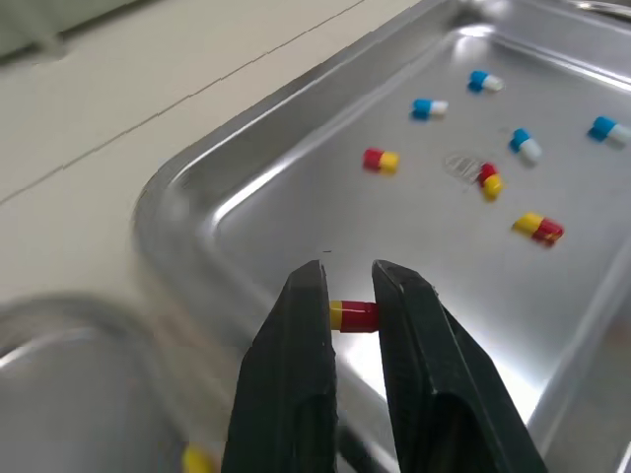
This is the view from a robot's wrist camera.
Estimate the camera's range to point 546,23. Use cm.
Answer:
26.8 centimeters
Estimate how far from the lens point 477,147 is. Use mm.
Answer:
218 millimeters
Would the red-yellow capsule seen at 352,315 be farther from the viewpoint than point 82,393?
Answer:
No
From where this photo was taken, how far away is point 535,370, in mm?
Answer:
145 millimeters
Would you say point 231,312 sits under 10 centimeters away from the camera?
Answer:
No
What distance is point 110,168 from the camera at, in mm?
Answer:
211 millimeters
